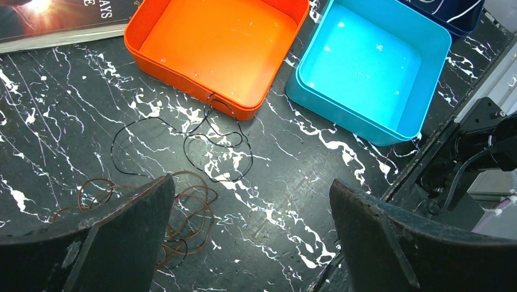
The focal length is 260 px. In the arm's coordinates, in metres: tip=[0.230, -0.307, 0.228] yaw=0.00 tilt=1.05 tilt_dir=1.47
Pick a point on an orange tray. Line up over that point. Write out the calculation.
Orange tray: at (209, 45)
Where the gripper would land: (225, 186)
Error right in the image ≈ -0.027 m
Error up in the image ≈ 0.200 m
Image right, in the arm's axes = (cos(yaw), sin(yaw)) = (cos(0.00), sin(0.00)) = (1.000, 0.000)
Image up, in the arm's axes = (-sin(yaw), cos(yaw)) = (0.000, 1.000)
Move = error right × image right + error up × image up = -0.027 × (1.000, 0.000) + 0.200 × (0.000, 1.000) = (-0.027, 0.200) m
Target = tip + move = (0.230, -0.307) + (-0.027, 0.200) = (0.203, -0.107) m
Length of the move = √((-0.027)² + 0.200²) = 0.202 m
Lined up to begin with (within 0.02 m)? 0.202 ≥ 0.02, so no
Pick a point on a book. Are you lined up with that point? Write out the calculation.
Book: at (42, 24)
Where the gripper would land: (225, 186)
Error right in the image ≈ -0.238 m
Error up in the image ≈ 0.205 m
Image right, in the arm's axes = (cos(yaw), sin(yaw)) = (cos(0.00), sin(0.00)) = (1.000, 0.000)
Image up, in the arm's axes = (-sin(yaw), cos(yaw)) = (0.000, 1.000)
Move = error right × image right + error up × image up = -0.238 × (1.000, 0.000) + 0.205 × (0.000, 1.000) = (-0.238, 0.205) m
Target = tip + move = (0.230, -0.307) + (-0.238, 0.205) = (-0.008, -0.102) m
Length of the move = √((-0.238)² + 0.205²) = 0.314 m
Lined up (within 0.02 m)? 0.314 ≥ 0.02, so no
